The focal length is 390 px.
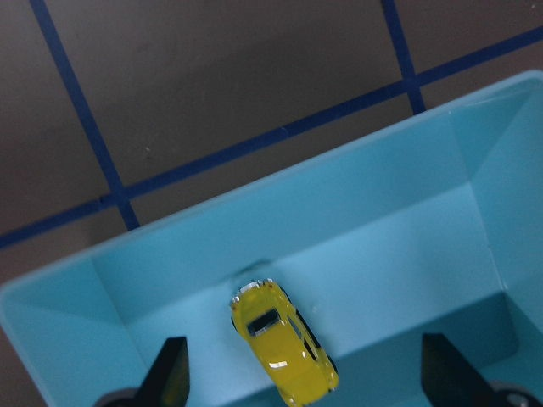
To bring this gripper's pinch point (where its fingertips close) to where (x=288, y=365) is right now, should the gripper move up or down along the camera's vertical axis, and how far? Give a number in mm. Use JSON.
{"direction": "down", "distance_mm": 60}

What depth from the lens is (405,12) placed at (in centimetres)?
29.0

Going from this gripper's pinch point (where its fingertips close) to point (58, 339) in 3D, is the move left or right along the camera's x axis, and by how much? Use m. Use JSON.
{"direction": "left", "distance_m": 0.143}

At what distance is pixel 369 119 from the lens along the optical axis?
0.299m

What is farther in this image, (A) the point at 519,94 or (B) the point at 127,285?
(B) the point at 127,285

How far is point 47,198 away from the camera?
299mm

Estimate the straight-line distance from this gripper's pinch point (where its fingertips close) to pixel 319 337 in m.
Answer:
0.171

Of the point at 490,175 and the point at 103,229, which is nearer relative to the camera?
the point at 490,175

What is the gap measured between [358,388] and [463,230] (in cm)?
15.7

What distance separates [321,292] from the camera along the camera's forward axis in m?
0.314

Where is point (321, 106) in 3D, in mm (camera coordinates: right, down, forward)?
(34, -71, 296)

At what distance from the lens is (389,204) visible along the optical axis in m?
0.305

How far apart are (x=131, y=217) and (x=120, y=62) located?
11.6 centimetres

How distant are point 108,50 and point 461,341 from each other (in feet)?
1.180

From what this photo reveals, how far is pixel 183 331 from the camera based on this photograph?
316 mm

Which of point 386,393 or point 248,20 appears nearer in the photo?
point 248,20

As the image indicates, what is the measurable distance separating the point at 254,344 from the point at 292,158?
14.0cm

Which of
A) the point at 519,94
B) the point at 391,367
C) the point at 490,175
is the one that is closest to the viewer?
the point at 519,94

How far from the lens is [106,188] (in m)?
0.300

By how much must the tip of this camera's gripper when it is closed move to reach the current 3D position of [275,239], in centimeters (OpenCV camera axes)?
(-1.2, -3.0, 14.6)

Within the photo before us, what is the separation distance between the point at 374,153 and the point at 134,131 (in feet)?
0.597

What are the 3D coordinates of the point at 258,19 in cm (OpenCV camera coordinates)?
(-1.3, -13.2, 28.6)

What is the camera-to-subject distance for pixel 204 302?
12.27 inches

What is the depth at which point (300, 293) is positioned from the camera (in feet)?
1.029

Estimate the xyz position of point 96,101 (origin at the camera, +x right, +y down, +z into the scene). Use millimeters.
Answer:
(-134, -74, 290)

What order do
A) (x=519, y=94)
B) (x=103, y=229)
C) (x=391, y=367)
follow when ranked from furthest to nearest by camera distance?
(x=391, y=367) → (x=103, y=229) → (x=519, y=94)

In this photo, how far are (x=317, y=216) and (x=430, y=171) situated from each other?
9.3cm
